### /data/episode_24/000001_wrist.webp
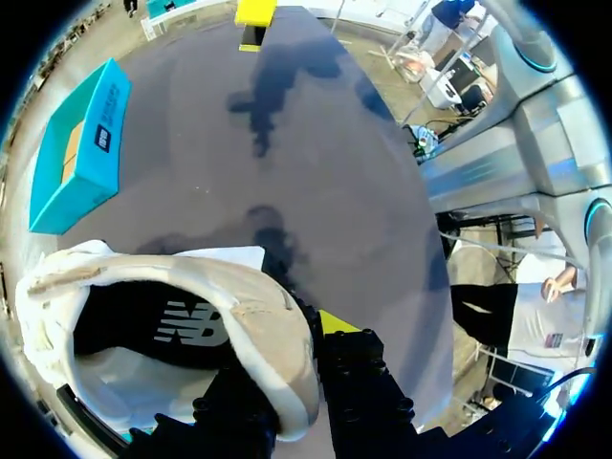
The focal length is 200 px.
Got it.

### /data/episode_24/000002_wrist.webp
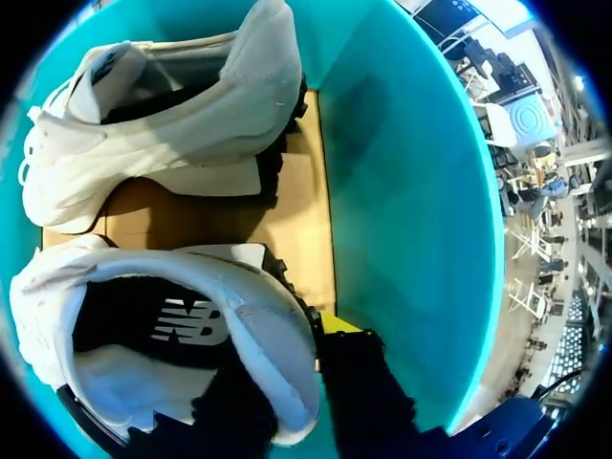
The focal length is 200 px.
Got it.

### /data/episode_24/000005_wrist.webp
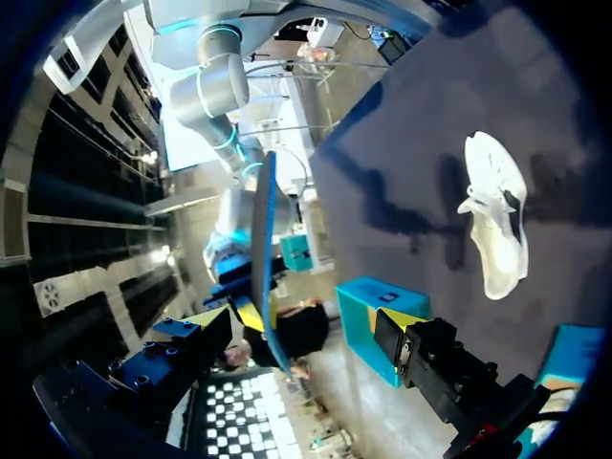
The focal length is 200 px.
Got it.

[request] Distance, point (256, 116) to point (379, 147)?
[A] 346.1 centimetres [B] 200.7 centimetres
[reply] A
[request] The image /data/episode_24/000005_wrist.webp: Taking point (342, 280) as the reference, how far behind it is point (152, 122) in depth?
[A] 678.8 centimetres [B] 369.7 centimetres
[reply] B
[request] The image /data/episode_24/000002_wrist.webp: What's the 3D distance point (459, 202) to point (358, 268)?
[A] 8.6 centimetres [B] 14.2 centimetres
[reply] A
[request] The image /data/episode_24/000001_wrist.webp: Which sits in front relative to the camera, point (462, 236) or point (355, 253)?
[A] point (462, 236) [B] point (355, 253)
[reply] B
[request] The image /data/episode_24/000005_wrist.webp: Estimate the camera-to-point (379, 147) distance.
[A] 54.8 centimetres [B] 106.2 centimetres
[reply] A
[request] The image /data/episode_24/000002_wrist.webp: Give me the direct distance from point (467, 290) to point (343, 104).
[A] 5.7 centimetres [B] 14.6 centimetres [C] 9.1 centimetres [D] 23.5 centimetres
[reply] B
